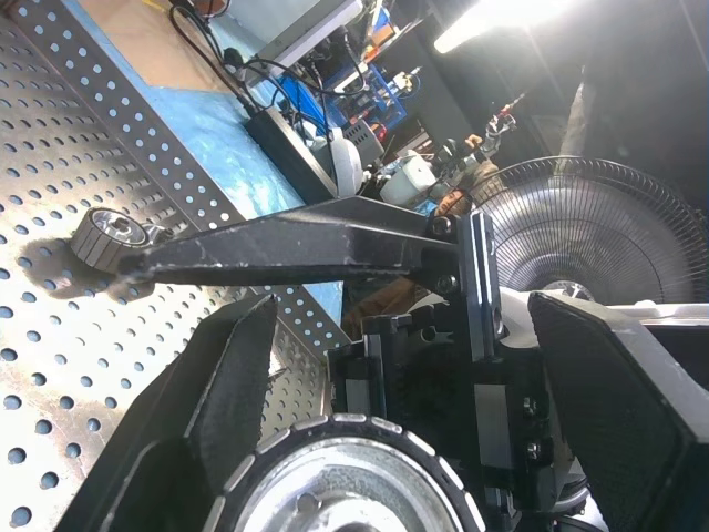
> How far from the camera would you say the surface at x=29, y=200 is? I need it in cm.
22.9cm.
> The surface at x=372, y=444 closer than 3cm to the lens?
no
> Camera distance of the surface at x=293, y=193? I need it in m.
It's about 0.725m away.
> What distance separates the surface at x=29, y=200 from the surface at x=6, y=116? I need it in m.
Somewhere around 0.064m.
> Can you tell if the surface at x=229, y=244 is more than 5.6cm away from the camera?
yes
